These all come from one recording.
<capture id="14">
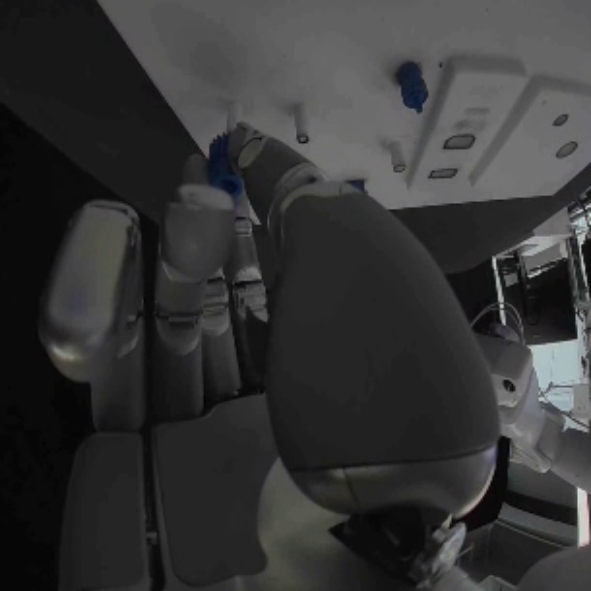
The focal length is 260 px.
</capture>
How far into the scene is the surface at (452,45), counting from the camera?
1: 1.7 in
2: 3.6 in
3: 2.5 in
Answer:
2: 3.6 in
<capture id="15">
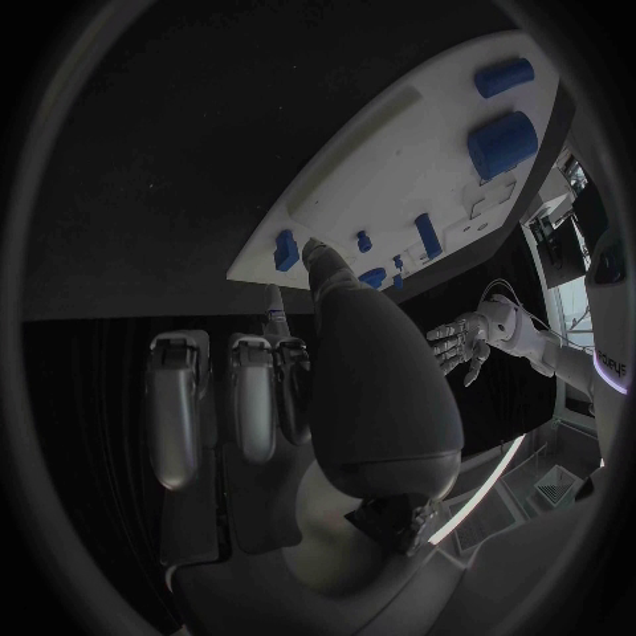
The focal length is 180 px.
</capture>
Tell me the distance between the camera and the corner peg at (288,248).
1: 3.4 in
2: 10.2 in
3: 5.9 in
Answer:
3: 5.9 in
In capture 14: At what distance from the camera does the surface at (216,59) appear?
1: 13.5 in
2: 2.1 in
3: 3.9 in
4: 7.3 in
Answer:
3: 3.9 in
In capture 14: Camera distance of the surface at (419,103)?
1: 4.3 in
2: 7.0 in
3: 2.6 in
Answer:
1: 4.3 in
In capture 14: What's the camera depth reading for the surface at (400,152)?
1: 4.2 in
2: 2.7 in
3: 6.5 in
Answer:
3: 6.5 in
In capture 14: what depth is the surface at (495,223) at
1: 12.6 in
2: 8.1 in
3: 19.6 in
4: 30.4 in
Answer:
1: 12.6 in
